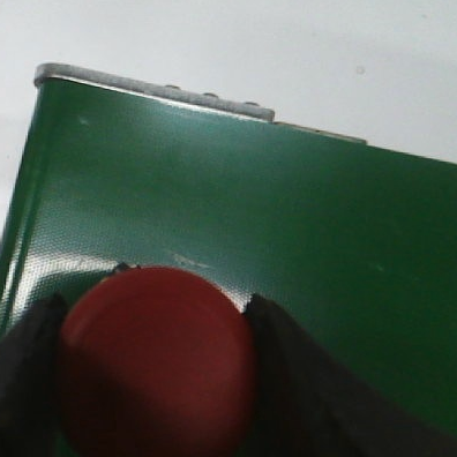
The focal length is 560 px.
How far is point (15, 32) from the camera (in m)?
0.261
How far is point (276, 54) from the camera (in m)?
0.268
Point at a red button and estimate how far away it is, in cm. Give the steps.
Location: (156, 389)
Edges: (54, 379), (254, 379)
Apparent size = 254 - 54 = 200 px
Physical size ~ 3.8 cm
Distance from the camera = focal length * physical size / apparent size = 560 * 3.8 / 200 = 10.6 cm
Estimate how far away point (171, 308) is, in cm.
10.8
